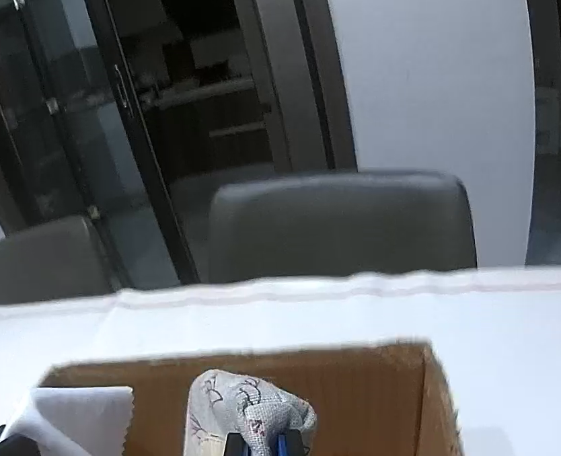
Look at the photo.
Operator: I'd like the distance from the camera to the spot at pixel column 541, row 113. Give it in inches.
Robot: About 110.5 inches.
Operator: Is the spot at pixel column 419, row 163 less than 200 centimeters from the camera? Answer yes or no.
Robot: Yes.
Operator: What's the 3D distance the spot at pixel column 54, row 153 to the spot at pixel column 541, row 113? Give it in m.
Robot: About 3.325 meters.
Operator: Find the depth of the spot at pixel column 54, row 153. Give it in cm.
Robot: About 157.2 centimeters.
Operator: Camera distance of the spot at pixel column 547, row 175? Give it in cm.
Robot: About 263.0 centimeters.
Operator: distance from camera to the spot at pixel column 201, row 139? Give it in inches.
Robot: About 131.8 inches.
